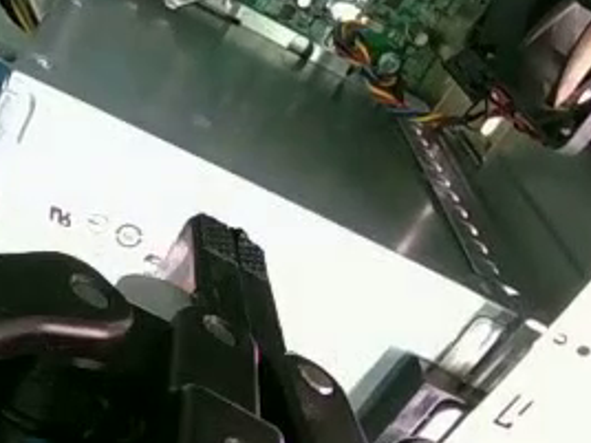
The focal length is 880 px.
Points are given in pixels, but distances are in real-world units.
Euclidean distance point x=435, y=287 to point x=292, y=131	66 millimeters
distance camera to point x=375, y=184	260 millimeters
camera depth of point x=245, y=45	315 millimeters
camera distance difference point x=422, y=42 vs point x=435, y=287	109 millimeters
